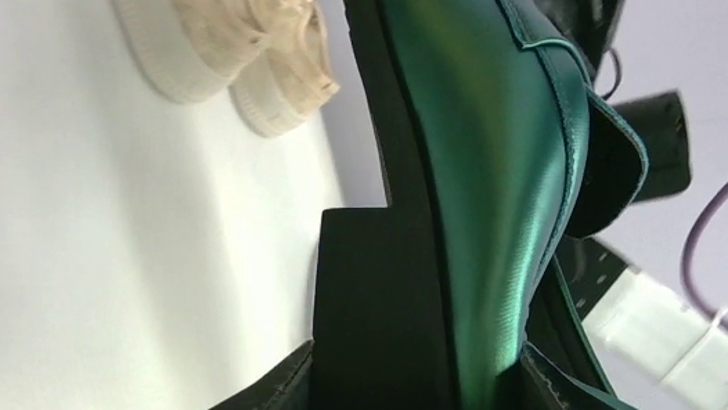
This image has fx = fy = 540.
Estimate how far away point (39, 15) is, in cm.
34.1
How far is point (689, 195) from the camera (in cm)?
64.4
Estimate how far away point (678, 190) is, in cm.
35.8
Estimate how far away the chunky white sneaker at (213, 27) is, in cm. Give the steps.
Actual size ≈ 12.1 cm
Edges: (123, 27), (274, 27)
Size in the image = 274 - 123 = 151 px
Depth = focal length · actual size / size in the image = 540 · 12.1 / 151 = 43.3 cm
